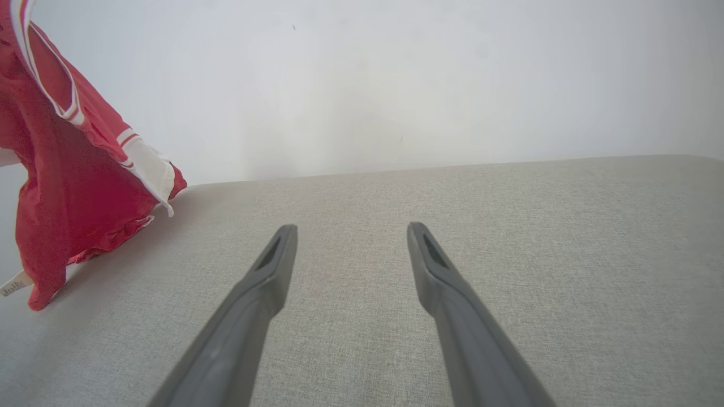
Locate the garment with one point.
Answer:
(68, 170)

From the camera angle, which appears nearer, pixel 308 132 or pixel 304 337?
pixel 304 337

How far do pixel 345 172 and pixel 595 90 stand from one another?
1.725 feet

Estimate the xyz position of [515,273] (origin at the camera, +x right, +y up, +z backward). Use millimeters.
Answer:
(136, -44, -246)

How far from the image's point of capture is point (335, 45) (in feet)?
1.79

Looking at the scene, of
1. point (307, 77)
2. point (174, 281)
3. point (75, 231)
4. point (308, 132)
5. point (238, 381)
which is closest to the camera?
point (238, 381)

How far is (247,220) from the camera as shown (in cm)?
40.8

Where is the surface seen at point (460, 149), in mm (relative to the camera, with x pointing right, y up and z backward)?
(214, 166, -603)

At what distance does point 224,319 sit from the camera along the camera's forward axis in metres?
0.07

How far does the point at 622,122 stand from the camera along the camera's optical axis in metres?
0.50

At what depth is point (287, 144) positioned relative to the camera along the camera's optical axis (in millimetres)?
703

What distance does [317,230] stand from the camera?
35.4 cm

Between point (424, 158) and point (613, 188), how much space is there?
0.37 meters

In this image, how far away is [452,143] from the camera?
600 millimetres

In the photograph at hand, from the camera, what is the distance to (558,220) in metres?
0.29

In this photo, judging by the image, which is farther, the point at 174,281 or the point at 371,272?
the point at 174,281

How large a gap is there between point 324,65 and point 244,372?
2.065 ft

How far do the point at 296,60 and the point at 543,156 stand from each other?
0.56m
